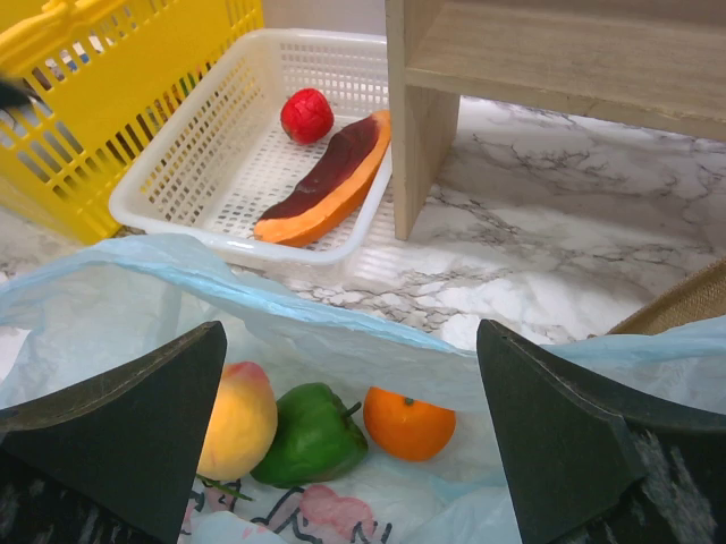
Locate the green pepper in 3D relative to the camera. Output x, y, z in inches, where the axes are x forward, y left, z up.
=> (13.3, 1.7, -4.8)
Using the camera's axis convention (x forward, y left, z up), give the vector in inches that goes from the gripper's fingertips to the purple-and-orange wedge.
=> (14.9, 1.4, 4.8)
